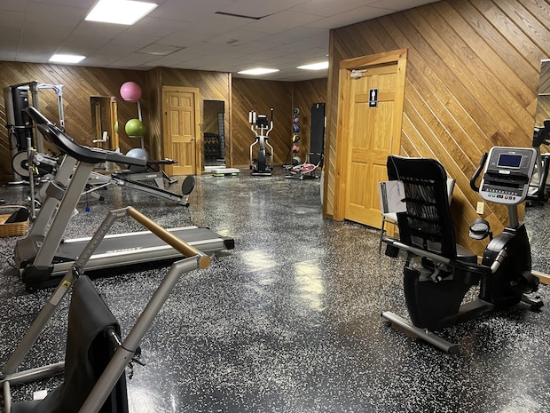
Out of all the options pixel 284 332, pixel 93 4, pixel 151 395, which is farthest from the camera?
pixel 93 4

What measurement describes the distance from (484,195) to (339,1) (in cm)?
261

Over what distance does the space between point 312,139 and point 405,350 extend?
1003 centimetres

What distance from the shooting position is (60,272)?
3.46 m

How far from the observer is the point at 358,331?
2829mm

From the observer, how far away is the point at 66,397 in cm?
143

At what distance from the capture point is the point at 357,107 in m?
5.69

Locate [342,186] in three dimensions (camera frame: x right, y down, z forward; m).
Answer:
(0.95, -0.28, 5.98)

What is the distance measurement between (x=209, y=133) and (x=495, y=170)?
490 inches

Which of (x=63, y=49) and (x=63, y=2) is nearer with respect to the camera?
(x=63, y=2)

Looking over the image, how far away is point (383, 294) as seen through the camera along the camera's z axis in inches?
137

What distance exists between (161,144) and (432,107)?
25.3ft

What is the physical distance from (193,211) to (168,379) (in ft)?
14.4

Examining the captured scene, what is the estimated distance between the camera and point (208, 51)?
795 centimetres

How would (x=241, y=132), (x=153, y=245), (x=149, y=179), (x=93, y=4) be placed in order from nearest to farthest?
(x=153, y=245) → (x=93, y=4) → (x=149, y=179) → (x=241, y=132)

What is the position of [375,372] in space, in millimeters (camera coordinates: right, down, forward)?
(554, 913, 2362)

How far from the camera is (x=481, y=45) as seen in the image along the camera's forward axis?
4060mm

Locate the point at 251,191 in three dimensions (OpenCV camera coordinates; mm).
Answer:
(-473, -304, 8633)

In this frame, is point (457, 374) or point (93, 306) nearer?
point (93, 306)

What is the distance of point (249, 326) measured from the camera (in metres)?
2.88

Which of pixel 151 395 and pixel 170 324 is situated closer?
pixel 151 395

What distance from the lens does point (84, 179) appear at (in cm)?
266

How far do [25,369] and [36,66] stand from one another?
9.55 m
